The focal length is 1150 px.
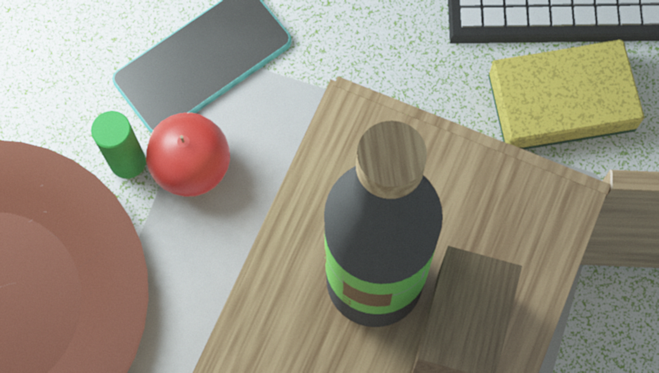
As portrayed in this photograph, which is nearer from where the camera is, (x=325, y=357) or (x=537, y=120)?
(x=325, y=357)

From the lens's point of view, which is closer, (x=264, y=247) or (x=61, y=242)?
(x=264, y=247)

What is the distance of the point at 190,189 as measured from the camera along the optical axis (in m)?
0.892

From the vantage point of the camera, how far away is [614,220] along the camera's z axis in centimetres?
78.9

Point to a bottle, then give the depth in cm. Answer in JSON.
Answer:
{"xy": [381, 228], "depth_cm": 54.0}

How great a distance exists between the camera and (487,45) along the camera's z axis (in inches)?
38.22

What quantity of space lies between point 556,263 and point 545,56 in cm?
27.3

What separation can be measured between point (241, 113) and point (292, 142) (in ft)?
0.163

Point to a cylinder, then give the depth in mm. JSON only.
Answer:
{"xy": [118, 144], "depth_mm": 864}

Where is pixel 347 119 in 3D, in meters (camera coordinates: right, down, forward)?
(0.012, -0.043, 0.743)

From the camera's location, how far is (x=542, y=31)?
95.9 cm

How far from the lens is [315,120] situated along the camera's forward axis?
743 millimetres

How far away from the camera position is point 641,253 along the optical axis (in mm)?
868

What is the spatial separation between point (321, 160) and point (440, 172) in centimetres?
7.6

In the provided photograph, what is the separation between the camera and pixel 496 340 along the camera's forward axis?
0.632 meters

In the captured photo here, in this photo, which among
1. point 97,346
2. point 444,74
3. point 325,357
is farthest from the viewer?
point 444,74

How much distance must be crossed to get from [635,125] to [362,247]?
446mm

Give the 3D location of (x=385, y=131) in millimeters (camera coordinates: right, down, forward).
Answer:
(24, -24, 494)

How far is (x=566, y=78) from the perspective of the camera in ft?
3.050
